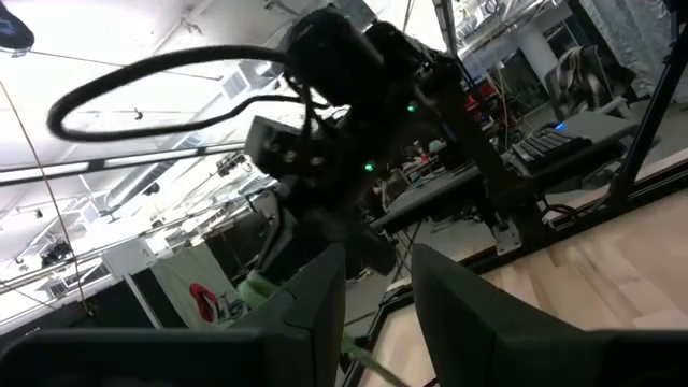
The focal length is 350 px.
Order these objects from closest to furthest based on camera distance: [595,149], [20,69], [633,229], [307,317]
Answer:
[307,317], [633,229], [595,149], [20,69]

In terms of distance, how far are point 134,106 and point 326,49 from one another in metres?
4.365

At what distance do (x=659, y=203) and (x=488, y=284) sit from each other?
2.344 feet

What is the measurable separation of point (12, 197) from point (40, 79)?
1755mm

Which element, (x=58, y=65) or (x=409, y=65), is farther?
(x=58, y=65)

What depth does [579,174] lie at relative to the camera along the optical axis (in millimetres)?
947

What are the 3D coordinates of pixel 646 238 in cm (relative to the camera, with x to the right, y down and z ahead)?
(45.7, 6.3, 52.4)

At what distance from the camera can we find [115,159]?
405.6cm

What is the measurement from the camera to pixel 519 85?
4487 mm

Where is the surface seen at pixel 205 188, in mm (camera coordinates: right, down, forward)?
(-2074, -118, 5101)

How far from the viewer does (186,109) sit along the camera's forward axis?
14.534 ft

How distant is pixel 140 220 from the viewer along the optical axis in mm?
4797

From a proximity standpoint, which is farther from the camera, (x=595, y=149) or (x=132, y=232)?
(x=132, y=232)

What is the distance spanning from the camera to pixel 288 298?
0.070 m

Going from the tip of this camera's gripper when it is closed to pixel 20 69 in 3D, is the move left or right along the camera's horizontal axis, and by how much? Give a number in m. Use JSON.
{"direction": "left", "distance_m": 2.499}

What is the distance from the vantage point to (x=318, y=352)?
0.205 feet

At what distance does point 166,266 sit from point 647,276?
4626mm

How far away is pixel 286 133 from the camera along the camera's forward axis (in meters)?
0.270

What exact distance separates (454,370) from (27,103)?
13.262 feet

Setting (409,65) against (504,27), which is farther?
(504,27)

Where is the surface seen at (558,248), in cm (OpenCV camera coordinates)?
(39.7, 9.8, 64.8)

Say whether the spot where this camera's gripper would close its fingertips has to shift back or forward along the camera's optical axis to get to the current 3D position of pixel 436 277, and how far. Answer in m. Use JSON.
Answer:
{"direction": "back", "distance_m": 0.028}

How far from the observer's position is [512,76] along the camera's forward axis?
4.493 metres

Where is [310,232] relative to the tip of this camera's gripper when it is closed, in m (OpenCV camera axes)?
(-0.040, 0.010, 0.174)

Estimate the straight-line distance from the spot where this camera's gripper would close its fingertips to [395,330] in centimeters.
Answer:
67.9

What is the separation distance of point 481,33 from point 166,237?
509.9 centimetres

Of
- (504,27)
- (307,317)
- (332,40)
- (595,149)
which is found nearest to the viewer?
(307,317)
